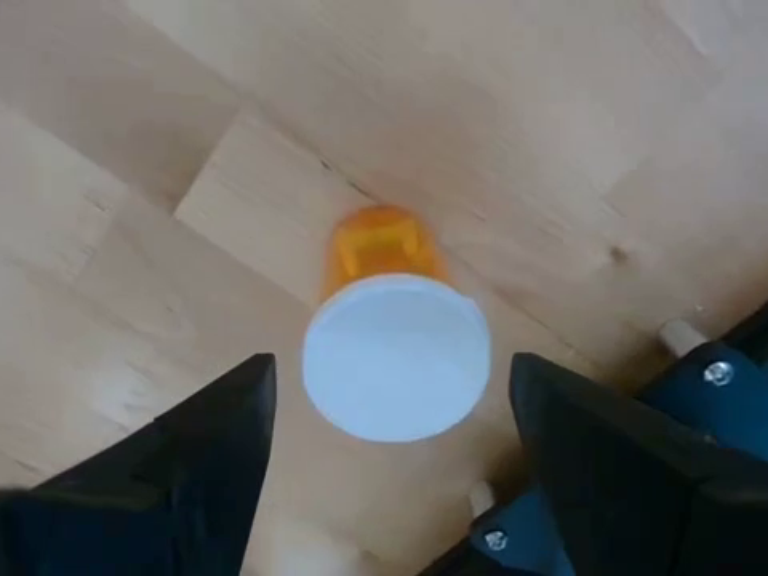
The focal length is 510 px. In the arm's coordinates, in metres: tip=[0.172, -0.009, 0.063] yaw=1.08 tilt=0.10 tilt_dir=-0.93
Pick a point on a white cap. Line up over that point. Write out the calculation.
White cap: pixel (396, 354)
Where the gripper would land: (402, 345)
Gap right in the image ≈ -0.002 m
Gap up in the image ≈ -0.003 m
Image right, in the arm's axes = (cos(yaw), sin(yaw)) = (cos(1.08), sin(1.08)) = (0.471, 0.882)
Image up, in the arm's axes = (-sin(yaw), cos(yaw)) = (-0.882, 0.471)
Move = gap right × image right + gap up × image up = -0.002 × (0.471, 0.882) + (-0.003) × (-0.882, 0.471) = (0.002, -0.003) m
New position = tip + move = (0.172, -0.009) + (0.002, -0.003) = (0.174, -0.012) m
Length of the move = √(0.002² + (-0.003)²) = 0.004 m
Already lined up (within 0.02 m)? 0.004 < 0.02, so yes
